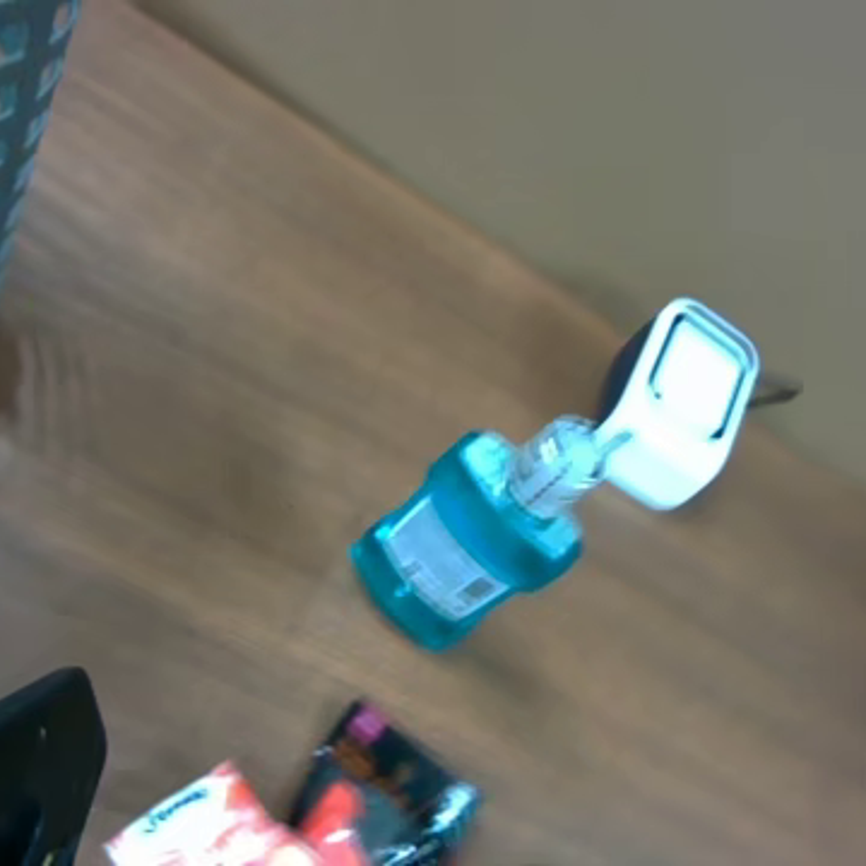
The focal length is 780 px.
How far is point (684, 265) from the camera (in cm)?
62.1
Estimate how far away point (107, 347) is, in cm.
42.4
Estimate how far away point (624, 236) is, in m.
0.615
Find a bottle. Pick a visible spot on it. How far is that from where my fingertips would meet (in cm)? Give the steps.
Where the fingertips would meet: at (488, 711), depth ≈ 9.5 cm
Bottle: at (477, 542), depth ≈ 35.5 cm
Forward = object depth - fingertip depth = 35.5 - 9.5 = 26.0 cm
Right of the fingertips ≈ -0.8 cm
Down from the fingertips ≈ 1.5 cm
Distance = sqrt(forward^2 + right^2 + down^2) = sqrt(26.0^2 + (-0.8)^2 + 1.5^2) = 26.1 cm
